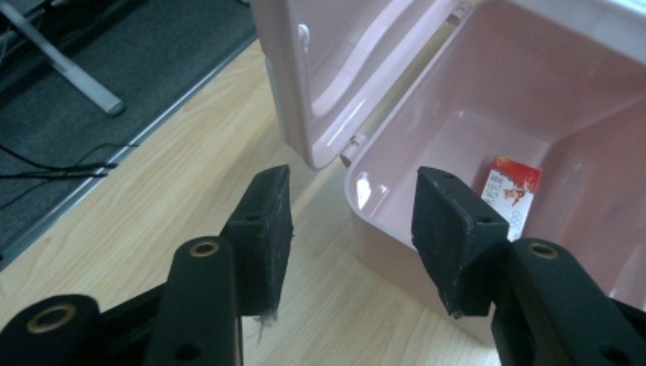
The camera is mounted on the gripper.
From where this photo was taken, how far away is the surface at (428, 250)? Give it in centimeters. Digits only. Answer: 9.2
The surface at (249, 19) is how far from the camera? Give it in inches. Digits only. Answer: 56.8
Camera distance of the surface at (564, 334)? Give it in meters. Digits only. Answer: 0.049
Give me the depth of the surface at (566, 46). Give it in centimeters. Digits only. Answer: 25.5
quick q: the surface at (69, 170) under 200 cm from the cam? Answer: yes
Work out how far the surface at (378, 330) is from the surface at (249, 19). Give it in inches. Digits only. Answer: 58.5
